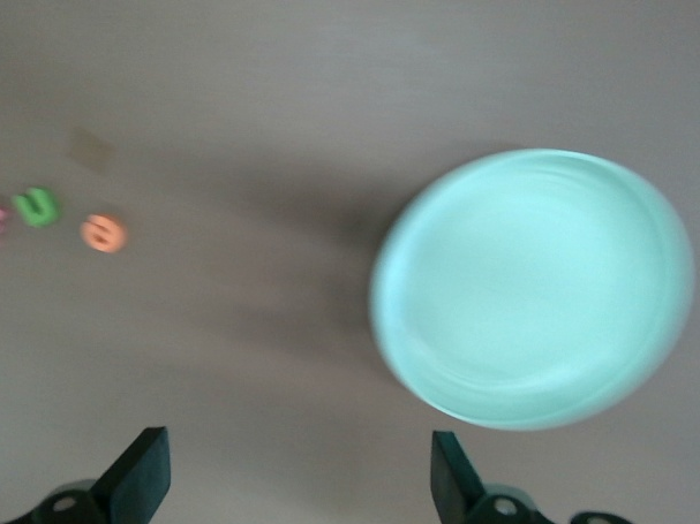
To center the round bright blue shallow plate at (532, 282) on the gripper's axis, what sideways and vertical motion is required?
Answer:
right by 15.1cm / up by 3.9cm
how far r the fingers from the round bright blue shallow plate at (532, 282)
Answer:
21.8cm
